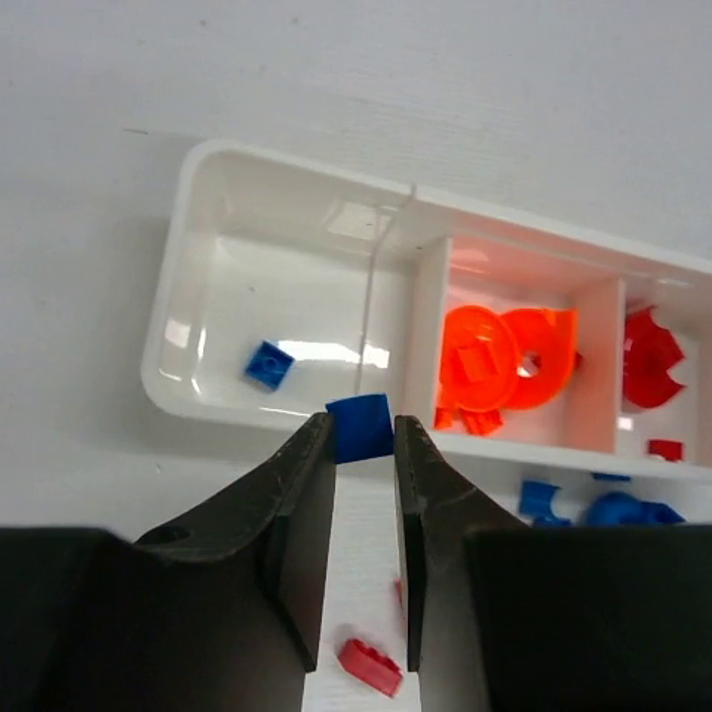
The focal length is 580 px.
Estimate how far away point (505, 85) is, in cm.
31.8
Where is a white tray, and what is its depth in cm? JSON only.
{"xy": [335, 266], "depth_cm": 27.1}
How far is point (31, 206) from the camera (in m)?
0.239
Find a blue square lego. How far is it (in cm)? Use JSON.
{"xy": [361, 416], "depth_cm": 15.2}
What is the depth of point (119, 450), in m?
0.234
